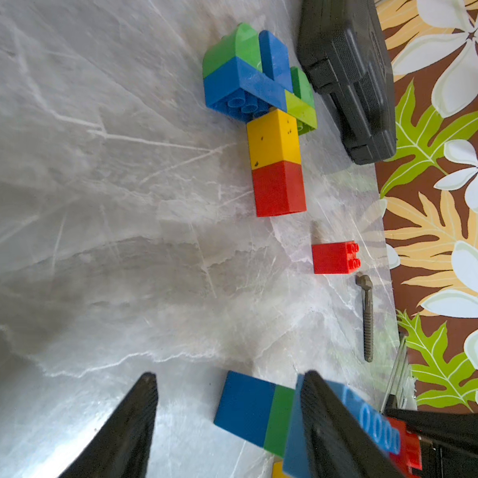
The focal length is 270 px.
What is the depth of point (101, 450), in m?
0.062
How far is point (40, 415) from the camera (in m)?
0.105
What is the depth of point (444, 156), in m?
0.562
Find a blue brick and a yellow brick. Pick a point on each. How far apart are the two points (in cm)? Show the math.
Blue brick: at (240, 92), depth ≈ 19.0 cm
Yellow brick: at (272, 132), depth ≈ 21.6 cm
Difference across the image ≈ 3.2 cm
Depth difference = 21.6 − 19.0 = 2.6 cm
Total distance = √(difference across the image² + depth difference²) = √(3.2² + 2.6²) = 4.1 cm
